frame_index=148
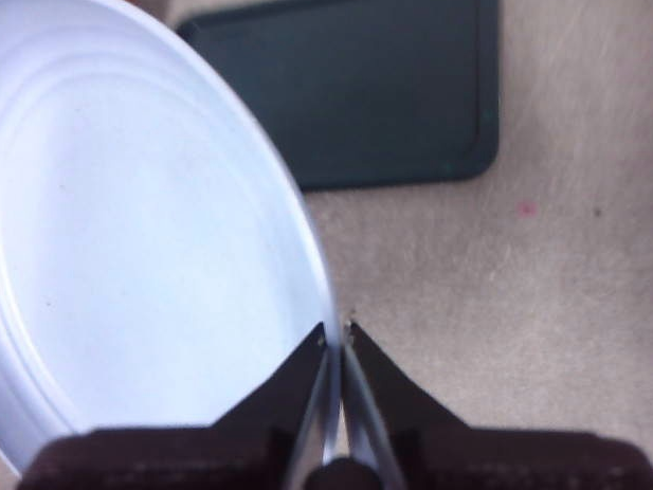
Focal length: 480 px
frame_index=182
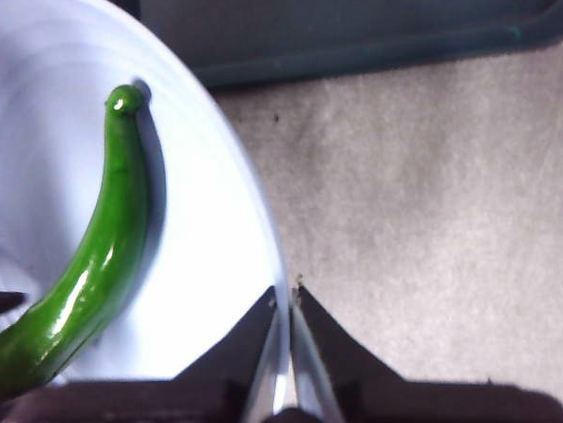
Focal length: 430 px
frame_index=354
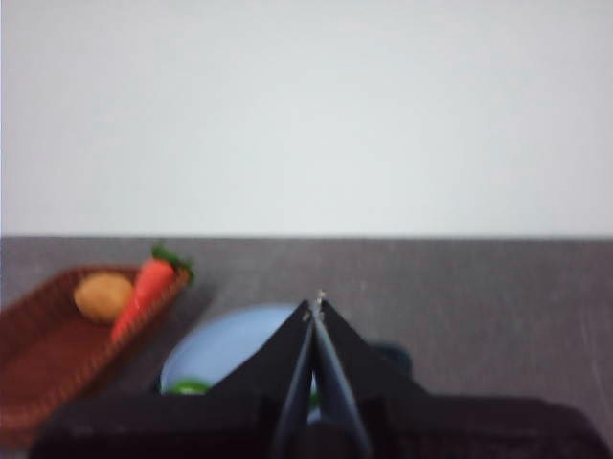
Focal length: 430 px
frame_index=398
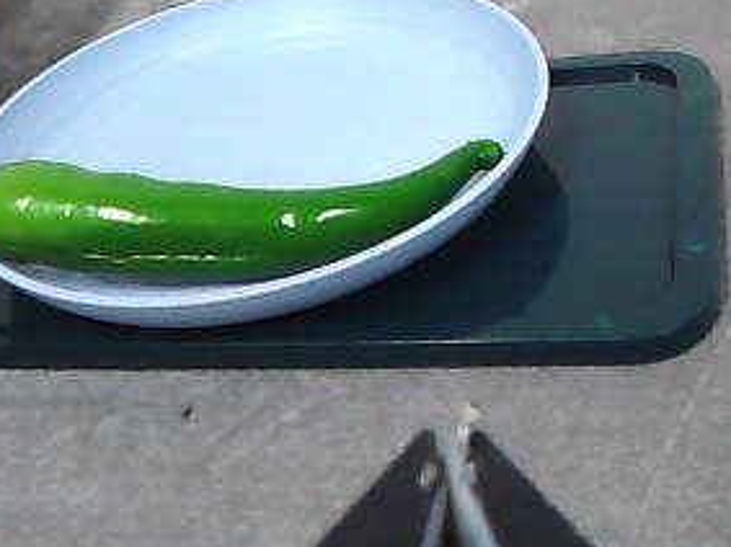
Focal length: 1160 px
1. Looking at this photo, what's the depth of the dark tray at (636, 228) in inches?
It's roughly 13.8 inches from the lens.
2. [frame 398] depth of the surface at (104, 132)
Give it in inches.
17.3 inches, roughly.
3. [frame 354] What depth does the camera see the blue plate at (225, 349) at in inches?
Maybe 19.9 inches.
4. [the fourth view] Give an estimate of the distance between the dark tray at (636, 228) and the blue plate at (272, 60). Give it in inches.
The distance is about 7.1 inches.
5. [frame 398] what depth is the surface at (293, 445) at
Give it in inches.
Roughly 12.2 inches from the viewpoint.
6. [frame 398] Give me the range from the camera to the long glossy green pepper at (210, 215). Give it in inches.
13.6 inches or so.
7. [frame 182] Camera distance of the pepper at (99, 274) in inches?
About 6.3 inches from the camera.
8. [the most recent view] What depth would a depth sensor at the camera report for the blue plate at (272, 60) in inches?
The camera is 18.2 inches from the blue plate at (272, 60).
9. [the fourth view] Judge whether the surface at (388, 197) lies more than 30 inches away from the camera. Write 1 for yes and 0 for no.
0
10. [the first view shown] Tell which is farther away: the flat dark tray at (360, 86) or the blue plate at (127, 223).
The flat dark tray is farther.
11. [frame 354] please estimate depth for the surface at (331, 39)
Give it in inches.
The depth is 27.4 inches.
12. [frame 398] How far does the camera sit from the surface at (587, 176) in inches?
14.9 inches.
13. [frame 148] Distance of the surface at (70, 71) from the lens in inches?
It's 6.1 inches away.
